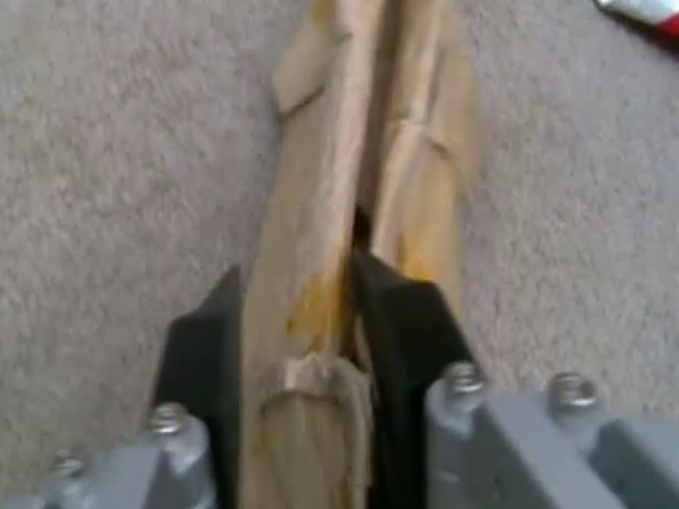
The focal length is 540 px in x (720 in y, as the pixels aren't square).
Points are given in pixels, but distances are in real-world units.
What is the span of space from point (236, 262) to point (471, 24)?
160mm

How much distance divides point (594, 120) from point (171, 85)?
0.19 metres

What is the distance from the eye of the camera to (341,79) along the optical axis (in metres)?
0.14

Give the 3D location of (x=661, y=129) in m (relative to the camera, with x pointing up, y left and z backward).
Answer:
(0.046, -0.153, -0.276)

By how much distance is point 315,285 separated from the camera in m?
0.12

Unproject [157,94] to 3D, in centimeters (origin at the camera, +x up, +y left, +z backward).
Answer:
(4.3, 6.5, -18.1)

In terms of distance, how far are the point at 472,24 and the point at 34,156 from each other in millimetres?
202

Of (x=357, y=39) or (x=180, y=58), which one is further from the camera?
(x=180, y=58)

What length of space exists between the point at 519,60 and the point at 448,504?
211 millimetres

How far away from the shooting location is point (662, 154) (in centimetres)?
26.7

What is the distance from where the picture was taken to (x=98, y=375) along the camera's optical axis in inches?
5.41

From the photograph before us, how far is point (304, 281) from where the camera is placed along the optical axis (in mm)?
126

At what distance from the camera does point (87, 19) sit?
18.4cm

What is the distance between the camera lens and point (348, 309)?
0.409 ft

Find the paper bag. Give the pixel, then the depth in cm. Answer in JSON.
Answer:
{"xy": [366, 150], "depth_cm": 14.6}

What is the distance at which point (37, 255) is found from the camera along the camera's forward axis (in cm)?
14.4

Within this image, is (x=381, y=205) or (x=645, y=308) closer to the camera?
(x=381, y=205)

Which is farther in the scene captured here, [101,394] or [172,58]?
[172,58]
